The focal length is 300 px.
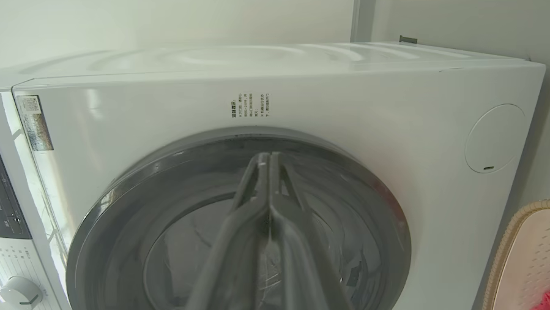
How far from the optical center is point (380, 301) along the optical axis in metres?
0.511

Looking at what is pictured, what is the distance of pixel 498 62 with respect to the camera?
45.1 cm

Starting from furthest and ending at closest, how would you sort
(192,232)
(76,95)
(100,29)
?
(100,29)
(192,232)
(76,95)

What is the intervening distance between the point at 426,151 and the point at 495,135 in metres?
0.116

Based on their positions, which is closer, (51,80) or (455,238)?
(51,80)

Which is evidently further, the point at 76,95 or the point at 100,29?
the point at 100,29

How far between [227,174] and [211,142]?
0.052 m

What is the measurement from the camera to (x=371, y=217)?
43.9 cm

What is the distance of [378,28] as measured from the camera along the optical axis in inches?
39.70

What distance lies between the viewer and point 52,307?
19.38 inches

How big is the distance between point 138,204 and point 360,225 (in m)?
0.310

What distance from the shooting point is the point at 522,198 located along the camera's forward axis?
0.516 m

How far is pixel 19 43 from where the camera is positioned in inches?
34.86

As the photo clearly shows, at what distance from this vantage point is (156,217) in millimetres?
415

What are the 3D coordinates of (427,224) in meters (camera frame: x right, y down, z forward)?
(0.255, 0.116, 0.500)

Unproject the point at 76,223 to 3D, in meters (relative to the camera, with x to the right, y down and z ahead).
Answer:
(-0.268, 0.093, 0.413)

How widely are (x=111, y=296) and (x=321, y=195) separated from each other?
339 mm

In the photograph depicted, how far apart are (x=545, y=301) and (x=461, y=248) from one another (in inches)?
5.49

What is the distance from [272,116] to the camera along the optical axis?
0.394 m

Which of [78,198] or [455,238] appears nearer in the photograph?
[78,198]

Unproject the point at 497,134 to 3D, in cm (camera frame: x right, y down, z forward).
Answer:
(34.4, -3.2, 45.8)

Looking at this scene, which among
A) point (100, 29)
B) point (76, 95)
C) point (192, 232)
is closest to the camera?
point (76, 95)

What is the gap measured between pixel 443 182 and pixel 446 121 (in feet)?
0.333
